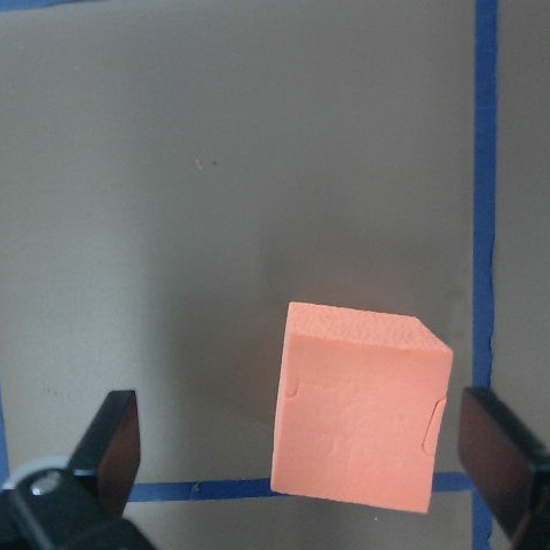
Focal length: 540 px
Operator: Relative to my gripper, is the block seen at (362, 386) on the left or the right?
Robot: Right.
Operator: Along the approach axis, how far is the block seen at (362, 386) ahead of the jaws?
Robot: Approximately 0.036 m.
